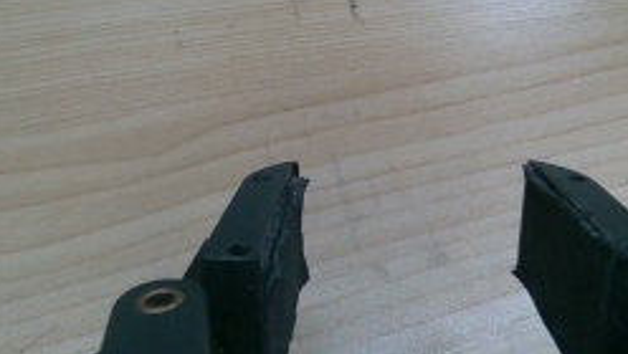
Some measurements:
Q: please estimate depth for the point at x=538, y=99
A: 17.8 cm
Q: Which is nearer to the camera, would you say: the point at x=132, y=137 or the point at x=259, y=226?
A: The point at x=259, y=226
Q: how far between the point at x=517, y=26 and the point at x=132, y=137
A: 13.9 cm
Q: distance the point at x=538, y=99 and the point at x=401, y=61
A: 4.8 cm
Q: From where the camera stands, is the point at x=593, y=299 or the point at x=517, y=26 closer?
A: The point at x=593, y=299
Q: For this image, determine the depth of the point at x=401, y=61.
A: 18.7 cm
